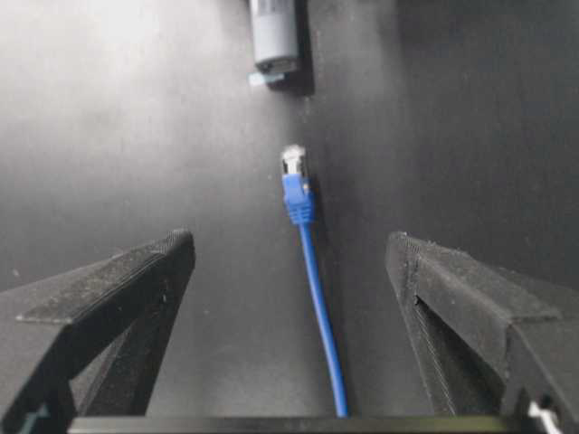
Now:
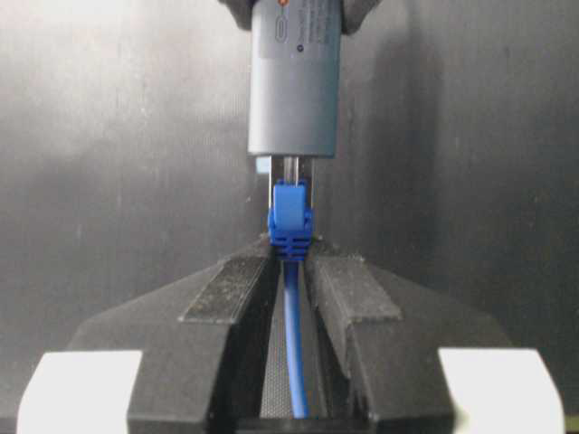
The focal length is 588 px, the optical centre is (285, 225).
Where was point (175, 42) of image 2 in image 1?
out of view
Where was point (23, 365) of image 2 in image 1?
[72, 233]
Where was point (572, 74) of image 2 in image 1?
out of view
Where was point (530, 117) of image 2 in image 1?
out of view
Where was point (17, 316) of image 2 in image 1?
[64, 195]
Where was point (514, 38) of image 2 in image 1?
out of view
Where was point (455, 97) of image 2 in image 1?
out of view
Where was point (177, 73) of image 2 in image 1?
out of view
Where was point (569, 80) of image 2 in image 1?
out of view
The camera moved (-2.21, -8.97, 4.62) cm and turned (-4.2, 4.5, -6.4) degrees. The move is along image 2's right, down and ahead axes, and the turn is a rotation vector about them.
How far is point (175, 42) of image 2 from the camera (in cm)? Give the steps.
Same point in image 1: out of view, so can't triangulate
Estimated depth: about 25.7 cm
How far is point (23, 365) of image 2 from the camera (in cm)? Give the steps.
Same point in image 1: (72, 233)
Lens distortion: small
Corrected for the turn = (72, 233) rotated by (4.2, -4.5, 6.4) degrees = (20, 162)
Shift in y = 162 - 365 = -203 px
Pixels from centre = 162 - 225 = -63 px
Depth = (focal length * move down - pixels from centre * move ahead) / shift = (588 * (-8.97) - (-63) * 4.62) / (-203) = (-5274.36 - (-291.06)) / (-203) = -4983.3 / (-203) = 24.5 cm
